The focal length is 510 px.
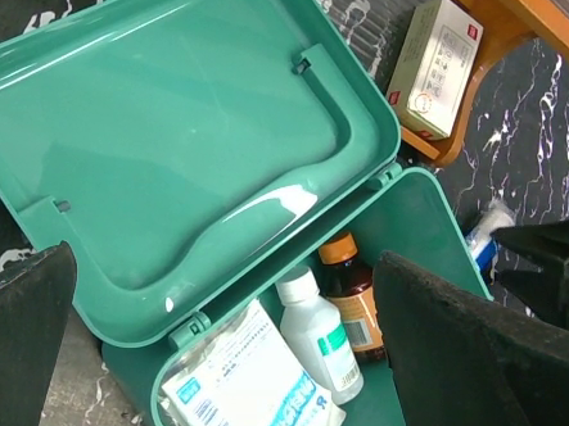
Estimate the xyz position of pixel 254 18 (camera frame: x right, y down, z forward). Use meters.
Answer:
(-0.019, -0.122, 0.310)

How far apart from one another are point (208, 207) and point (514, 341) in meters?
0.200

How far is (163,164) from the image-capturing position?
0.865ft

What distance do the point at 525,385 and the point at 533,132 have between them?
0.581 m

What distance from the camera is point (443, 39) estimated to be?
1.471 feet

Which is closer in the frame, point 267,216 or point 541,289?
point 267,216

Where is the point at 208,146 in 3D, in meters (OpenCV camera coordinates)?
(-0.043, -0.037, 0.278)

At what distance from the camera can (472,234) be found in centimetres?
50.8

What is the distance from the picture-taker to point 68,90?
0.249 meters

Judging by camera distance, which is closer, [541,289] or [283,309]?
[283,309]

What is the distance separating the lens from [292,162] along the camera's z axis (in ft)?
0.979

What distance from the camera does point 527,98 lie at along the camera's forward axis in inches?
23.20

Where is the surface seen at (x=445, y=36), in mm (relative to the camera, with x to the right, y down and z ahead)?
(139, -154, 449)

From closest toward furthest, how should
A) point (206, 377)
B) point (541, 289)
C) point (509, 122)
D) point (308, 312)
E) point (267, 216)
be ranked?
point (267, 216) → point (206, 377) → point (308, 312) → point (541, 289) → point (509, 122)

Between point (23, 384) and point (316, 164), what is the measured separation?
8.37 inches

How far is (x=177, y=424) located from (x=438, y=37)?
372mm

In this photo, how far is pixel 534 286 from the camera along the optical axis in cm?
51.7

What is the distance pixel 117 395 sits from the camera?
0.329 meters

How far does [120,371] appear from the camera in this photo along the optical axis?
288 mm

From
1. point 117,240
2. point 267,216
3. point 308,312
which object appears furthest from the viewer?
point 308,312

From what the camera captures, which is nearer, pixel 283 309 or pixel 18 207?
pixel 18 207

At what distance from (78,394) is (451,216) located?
26.3cm

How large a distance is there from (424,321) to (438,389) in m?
0.014
